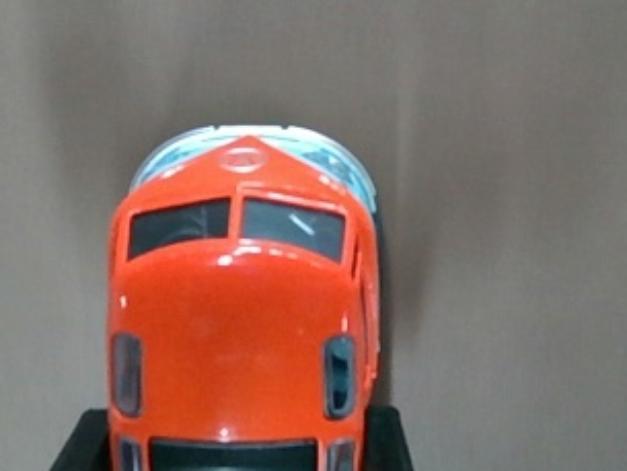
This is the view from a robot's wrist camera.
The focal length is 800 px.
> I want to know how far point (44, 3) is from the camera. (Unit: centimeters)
15.7 centimeters.
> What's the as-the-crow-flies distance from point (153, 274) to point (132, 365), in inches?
0.6 inches.
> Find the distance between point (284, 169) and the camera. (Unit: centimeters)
14.1 centimeters.
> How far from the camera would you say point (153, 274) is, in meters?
0.129 meters.
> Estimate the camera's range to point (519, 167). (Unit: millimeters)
167 millimeters.
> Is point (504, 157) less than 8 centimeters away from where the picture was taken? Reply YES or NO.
NO.
